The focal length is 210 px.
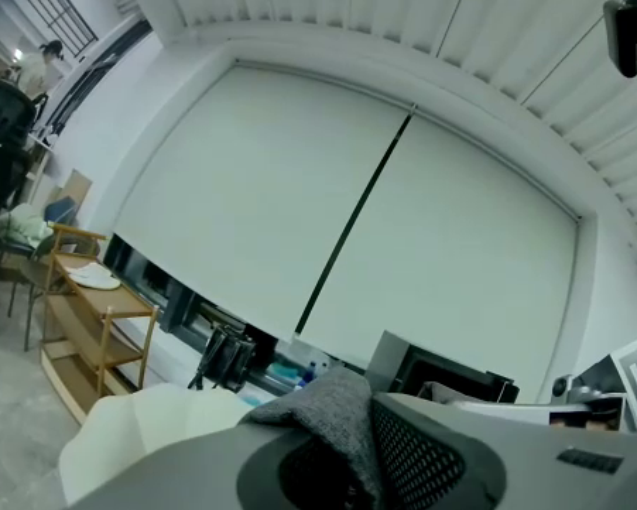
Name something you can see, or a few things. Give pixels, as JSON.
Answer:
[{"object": "grey strap", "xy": [341, 420]}]

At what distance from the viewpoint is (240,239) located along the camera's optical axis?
127.4 cm

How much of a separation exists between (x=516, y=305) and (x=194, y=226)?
2140mm

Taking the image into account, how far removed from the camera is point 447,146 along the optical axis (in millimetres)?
1284

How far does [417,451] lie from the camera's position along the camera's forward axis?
0.052m

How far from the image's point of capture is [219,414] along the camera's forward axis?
739mm

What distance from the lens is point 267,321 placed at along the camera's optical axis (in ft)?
3.749

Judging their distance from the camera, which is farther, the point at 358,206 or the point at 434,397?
the point at 358,206

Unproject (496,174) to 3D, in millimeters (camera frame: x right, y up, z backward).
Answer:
(1257, 651, -1197)

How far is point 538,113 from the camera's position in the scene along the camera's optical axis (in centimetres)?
93.1

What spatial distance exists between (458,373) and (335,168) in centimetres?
125.7

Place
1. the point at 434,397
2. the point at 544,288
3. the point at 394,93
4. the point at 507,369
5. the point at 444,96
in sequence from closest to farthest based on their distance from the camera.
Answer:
1. the point at 434,397
2. the point at 507,369
3. the point at 544,288
4. the point at 444,96
5. the point at 394,93

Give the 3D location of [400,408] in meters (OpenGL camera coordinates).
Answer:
(0.034, -0.070, -0.076)

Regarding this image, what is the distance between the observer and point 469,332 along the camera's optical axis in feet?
3.224

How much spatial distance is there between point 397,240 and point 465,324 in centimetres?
64.5

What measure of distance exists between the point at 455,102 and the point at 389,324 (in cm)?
159.9

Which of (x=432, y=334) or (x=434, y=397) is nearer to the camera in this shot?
(x=434, y=397)

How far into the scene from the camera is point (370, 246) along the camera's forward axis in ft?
3.840
